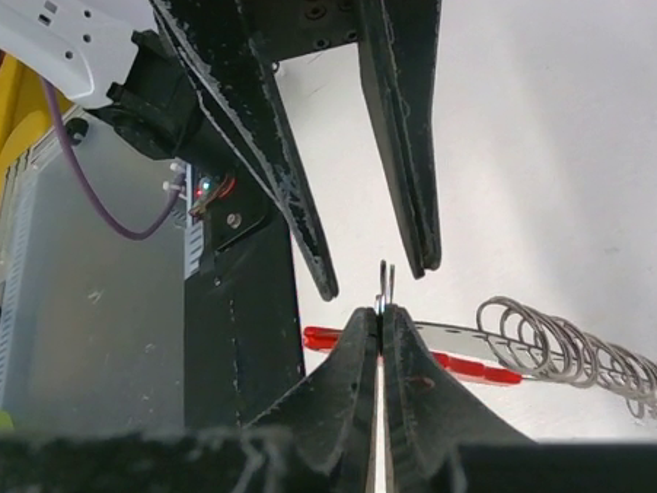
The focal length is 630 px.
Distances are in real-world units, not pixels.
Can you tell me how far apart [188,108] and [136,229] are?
7.57 inches

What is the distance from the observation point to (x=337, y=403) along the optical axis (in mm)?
88

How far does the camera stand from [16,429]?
720mm

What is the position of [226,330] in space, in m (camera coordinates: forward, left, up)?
(0.535, 0.084, -0.070)

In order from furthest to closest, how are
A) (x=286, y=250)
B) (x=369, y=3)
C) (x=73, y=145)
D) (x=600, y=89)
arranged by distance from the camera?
(x=73, y=145) > (x=286, y=250) > (x=600, y=89) > (x=369, y=3)

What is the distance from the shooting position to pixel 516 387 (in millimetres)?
344

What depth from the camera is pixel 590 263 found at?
0.34 meters

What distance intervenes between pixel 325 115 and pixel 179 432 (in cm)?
29.3

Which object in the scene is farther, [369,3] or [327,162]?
[327,162]

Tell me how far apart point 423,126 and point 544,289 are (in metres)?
0.24

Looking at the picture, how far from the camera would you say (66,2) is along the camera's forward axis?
482 mm

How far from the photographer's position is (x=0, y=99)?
2.77 m

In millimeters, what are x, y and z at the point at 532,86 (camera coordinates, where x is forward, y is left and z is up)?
(411, -137, 107)

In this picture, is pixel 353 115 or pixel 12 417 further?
pixel 12 417

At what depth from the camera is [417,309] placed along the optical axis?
16.15 inches

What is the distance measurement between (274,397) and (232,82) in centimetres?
35.9

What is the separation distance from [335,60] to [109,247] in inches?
13.45

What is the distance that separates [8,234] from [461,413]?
99.5 centimetres

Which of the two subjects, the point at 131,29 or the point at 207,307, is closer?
the point at 131,29

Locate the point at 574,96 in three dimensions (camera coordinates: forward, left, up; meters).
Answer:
(0.386, -0.157, 0.095)

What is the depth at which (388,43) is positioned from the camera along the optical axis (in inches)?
5.52

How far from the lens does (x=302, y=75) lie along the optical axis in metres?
0.60

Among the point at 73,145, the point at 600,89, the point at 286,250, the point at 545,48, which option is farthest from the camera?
the point at 73,145
